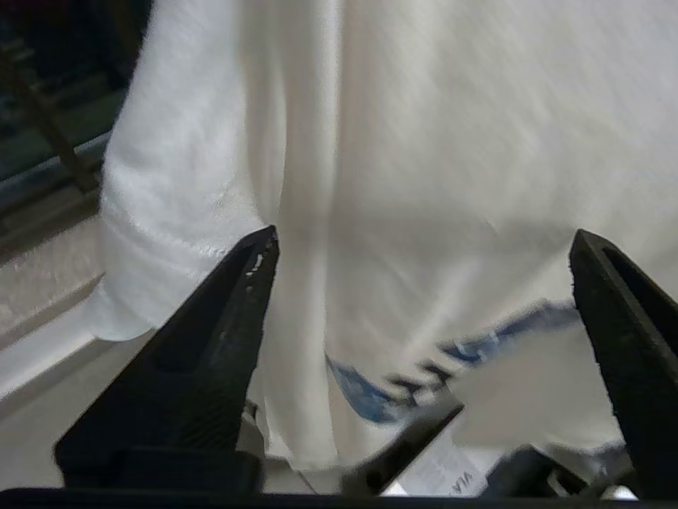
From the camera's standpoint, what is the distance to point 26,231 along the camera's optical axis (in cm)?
70.0

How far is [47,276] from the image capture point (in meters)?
0.717

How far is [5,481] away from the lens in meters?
0.837

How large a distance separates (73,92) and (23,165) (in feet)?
0.436

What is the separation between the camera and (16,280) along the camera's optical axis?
0.709 meters

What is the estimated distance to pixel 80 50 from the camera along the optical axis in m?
0.610

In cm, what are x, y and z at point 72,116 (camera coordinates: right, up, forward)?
(-36.5, 19.0, 67.5)

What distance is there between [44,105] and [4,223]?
0.187m

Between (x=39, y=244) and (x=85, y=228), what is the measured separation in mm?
62

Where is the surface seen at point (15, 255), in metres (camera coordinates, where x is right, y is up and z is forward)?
(-0.468, -0.002, 0.718)

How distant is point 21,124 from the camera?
634 millimetres

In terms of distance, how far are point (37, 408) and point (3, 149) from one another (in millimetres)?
494

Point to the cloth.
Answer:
[468,141]

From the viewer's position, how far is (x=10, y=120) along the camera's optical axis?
62.4 cm

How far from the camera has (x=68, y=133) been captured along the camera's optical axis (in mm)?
691
